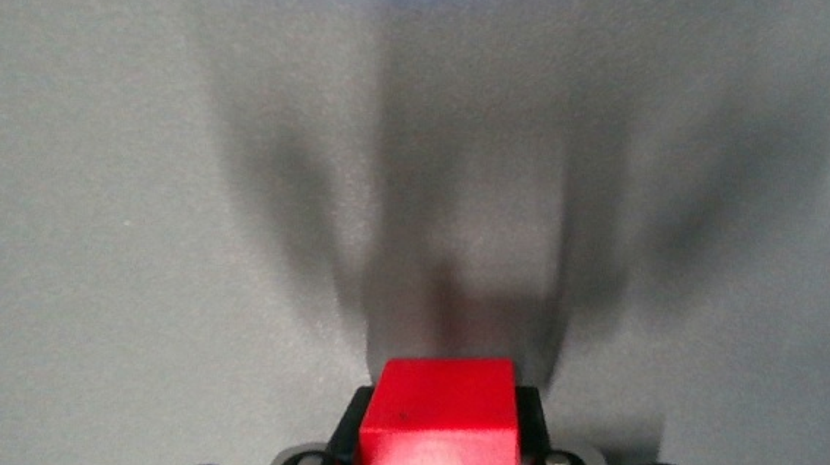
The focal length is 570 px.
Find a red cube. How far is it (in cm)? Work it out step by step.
Pixel: (441, 437)
Edges: (360, 460), (518, 460)
Span in the image = 518 - 360 = 158 px
Real span ≈ 3.3 cm
Depth = focal length × real span / span in the image = 570 × 3.3 / 158 = 11.9 cm
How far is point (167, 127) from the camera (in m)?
0.123
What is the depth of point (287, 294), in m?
0.142
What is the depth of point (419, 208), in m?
0.133
